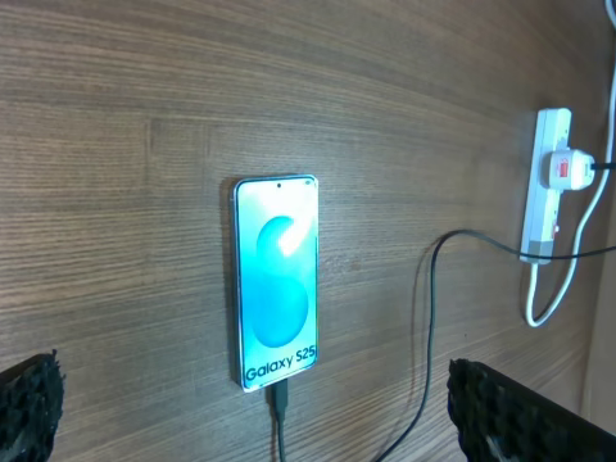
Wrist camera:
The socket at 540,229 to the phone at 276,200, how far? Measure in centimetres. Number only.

45.0

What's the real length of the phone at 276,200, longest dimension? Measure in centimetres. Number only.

14.4

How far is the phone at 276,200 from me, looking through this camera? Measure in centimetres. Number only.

27.8

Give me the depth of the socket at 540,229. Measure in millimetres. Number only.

548

